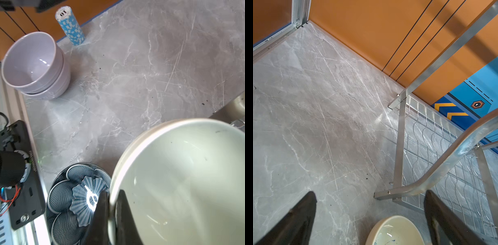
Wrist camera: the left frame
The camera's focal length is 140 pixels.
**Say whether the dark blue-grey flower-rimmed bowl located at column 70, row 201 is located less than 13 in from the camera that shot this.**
Yes.

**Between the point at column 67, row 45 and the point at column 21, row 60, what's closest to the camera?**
The point at column 21, row 60.

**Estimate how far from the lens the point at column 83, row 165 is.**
8.2 in.

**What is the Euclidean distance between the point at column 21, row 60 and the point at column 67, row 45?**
5.1 in.

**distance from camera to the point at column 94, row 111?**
11.5 in.

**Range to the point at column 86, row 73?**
12.6 in.

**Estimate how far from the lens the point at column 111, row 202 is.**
3.2 in.

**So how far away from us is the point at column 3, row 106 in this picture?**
13.1 in.

